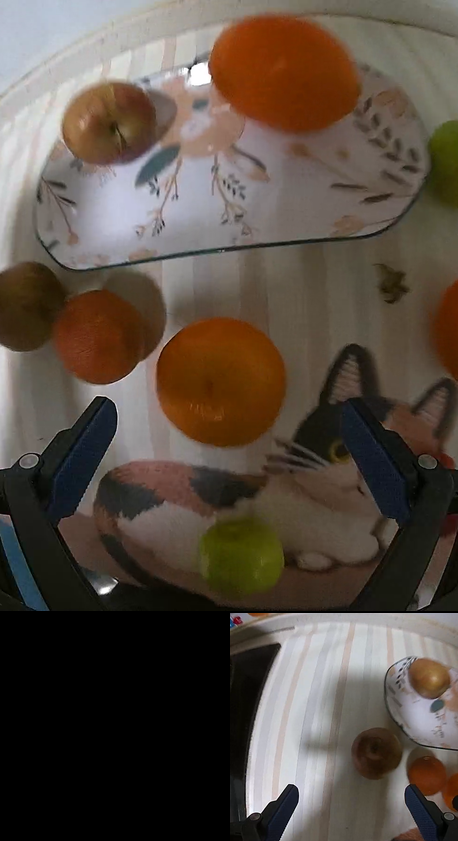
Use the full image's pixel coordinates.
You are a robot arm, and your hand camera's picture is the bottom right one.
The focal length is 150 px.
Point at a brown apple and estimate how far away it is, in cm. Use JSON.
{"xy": [376, 753], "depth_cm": 15.3}
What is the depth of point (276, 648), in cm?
23.7
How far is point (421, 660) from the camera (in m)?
0.175
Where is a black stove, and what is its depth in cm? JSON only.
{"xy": [248, 695], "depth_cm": 21.9}
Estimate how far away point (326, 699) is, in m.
0.221
